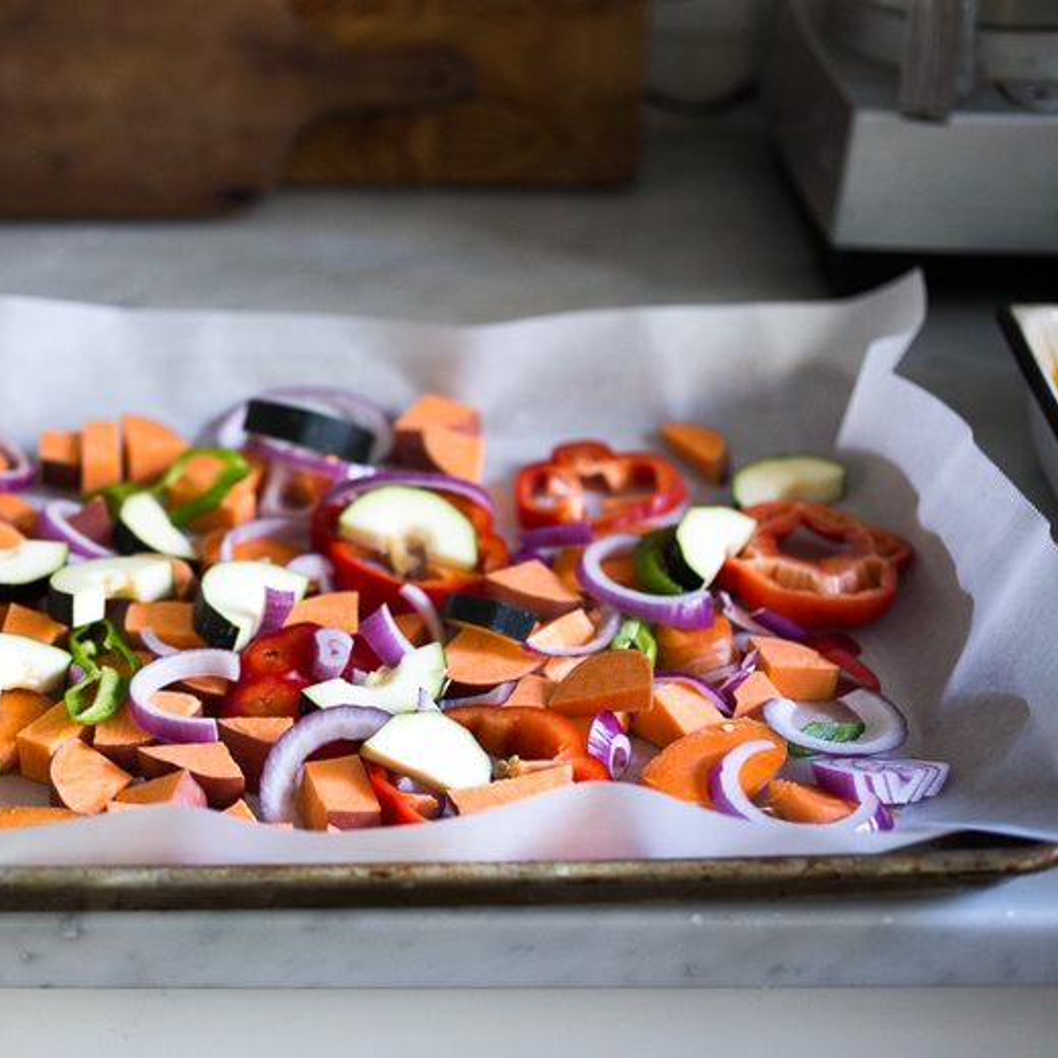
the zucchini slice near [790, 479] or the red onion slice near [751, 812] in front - the red onion slice
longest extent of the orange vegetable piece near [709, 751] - 5.1 centimeters
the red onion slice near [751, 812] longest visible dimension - 6.4 centimeters
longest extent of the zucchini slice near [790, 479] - 4.6 centimeters
